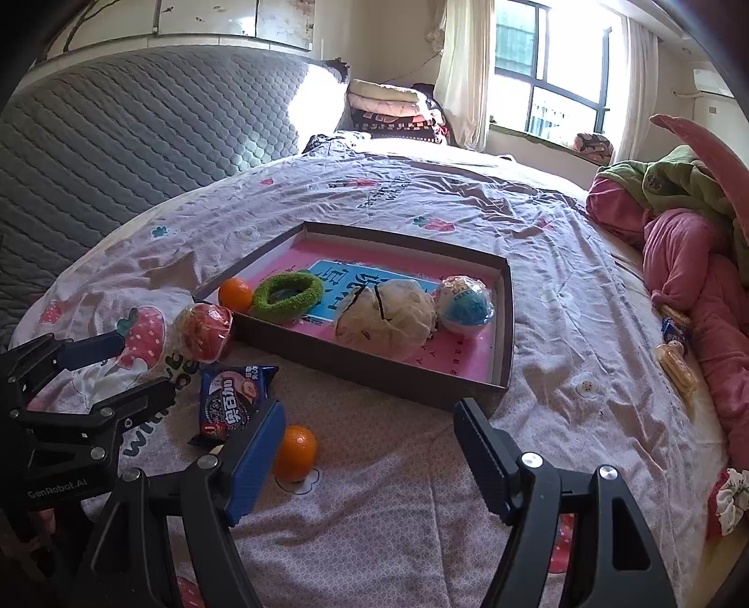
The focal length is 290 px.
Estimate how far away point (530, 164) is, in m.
2.110
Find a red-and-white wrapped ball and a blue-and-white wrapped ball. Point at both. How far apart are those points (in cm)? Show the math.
Red-and-white wrapped ball: at (206, 332), depth ≈ 20.3 cm
Blue-and-white wrapped ball: at (466, 306), depth ≈ 22.9 cm
Offset in the image plane ≈ 21.1 cm
Depth offset = 22.9 - 20.3 = 2.6 cm
Distance = √(offset in the image plane² + depth offset²) = √(21.1² + 2.6²) = 21.3 cm
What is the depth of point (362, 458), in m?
0.178
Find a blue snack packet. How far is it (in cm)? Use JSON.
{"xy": [236, 402], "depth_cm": 18.5}
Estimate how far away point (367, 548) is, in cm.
13.3
